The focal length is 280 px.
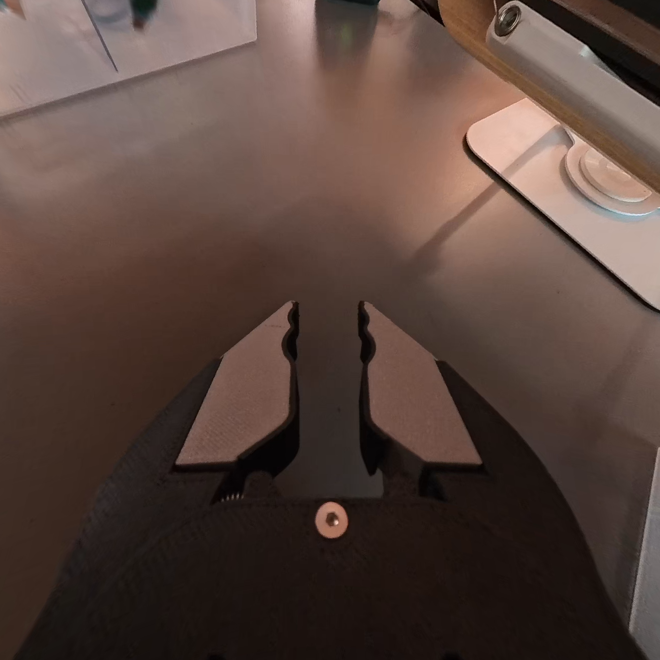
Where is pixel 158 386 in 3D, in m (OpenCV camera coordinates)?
(-0.094, 0.031, 0.151)

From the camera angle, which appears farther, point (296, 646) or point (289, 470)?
point (289, 470)

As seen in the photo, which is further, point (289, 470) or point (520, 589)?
point (289, 470)

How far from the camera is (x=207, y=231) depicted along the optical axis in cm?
19.0

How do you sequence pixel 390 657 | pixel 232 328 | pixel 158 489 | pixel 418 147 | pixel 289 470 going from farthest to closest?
pixel 418 147 → pixel 232 328 → pixel 289 470 → pixel 158 489 → pixel 390 657

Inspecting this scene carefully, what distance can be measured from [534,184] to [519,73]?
107 mm

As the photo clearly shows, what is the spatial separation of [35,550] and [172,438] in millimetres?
127

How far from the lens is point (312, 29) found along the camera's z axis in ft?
0.951

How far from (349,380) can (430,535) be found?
115 mm

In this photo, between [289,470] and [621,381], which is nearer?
[289,470]

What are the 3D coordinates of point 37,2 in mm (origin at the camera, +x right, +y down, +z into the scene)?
(-187, -209, 177)

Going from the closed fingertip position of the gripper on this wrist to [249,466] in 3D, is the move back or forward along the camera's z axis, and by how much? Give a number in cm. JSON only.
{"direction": "back", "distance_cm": 8.9}

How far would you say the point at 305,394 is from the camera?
6.21 inches

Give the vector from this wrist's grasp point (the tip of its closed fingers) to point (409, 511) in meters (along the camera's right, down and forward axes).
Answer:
(0.015, 0.047, -0.102)

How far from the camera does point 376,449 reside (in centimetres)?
7.2

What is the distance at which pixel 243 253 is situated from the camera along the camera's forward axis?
0.612 feet

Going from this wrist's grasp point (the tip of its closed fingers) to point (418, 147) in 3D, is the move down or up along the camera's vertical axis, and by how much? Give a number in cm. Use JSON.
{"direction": "up", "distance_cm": 14.5}

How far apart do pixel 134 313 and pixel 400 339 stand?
155mm

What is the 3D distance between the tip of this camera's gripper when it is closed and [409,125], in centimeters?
20.9

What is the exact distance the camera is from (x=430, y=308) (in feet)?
0.609

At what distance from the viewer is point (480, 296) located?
0.632 feet

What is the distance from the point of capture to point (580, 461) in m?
0.159

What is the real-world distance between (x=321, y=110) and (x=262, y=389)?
0.269 metres

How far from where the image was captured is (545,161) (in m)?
0.245

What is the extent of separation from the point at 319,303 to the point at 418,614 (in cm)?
15.2

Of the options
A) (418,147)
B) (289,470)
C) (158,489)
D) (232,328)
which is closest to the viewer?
(158,489)

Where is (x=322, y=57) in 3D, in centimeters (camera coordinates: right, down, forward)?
(-0.8, -27.0, 27.4)
